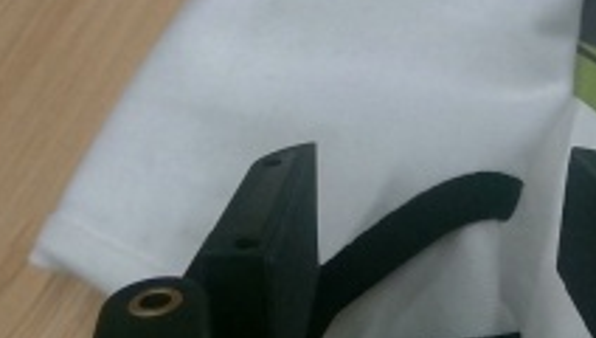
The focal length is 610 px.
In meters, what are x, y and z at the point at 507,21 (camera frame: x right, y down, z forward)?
(0.051, -0.036, 0.142)

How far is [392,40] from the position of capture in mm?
147

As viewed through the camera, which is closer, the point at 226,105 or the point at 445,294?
the point at 445,294

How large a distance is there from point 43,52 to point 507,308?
163mm

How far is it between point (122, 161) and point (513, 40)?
101 mm

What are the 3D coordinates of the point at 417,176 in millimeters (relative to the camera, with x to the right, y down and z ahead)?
(26, 1, 129)

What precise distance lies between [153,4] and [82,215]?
0.076 meters

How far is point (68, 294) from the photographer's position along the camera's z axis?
16.2 cm

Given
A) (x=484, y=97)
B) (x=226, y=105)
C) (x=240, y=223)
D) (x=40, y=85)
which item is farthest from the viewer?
(x=40, y=85)

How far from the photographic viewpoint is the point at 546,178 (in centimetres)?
12.0

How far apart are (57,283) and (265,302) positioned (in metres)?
0.111

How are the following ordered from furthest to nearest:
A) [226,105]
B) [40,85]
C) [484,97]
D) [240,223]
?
[40,85] > [226,105] > [484,97] > [240,223]

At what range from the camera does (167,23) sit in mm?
192

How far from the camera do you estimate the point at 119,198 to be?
15.5 centimetres

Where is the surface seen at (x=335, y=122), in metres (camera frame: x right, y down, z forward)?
(0.009, -0.011, 0.143)

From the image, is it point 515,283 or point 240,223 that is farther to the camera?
point 515,283

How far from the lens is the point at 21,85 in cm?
19.9

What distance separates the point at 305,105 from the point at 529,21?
5.8 cm

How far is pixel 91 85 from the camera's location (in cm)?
19.1

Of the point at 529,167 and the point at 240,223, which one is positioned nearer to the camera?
the point at 240,223

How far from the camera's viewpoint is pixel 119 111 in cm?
17.2

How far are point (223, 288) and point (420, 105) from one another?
79mm

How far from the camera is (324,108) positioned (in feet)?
0.475
